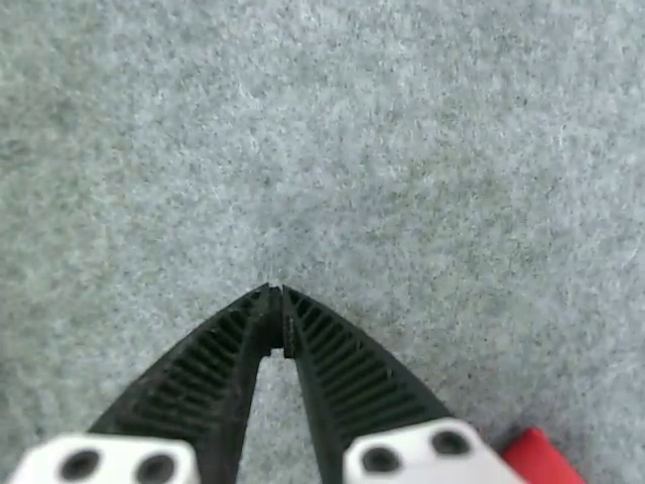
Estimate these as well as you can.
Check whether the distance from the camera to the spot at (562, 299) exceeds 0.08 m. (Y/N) Y
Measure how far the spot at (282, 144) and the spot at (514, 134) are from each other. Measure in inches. 3.1 in
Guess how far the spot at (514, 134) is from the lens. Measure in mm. 154 mm
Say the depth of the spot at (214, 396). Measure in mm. 90 mm
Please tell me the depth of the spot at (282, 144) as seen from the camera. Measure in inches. 5.6 in
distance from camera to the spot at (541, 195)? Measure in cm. 15.7 cm
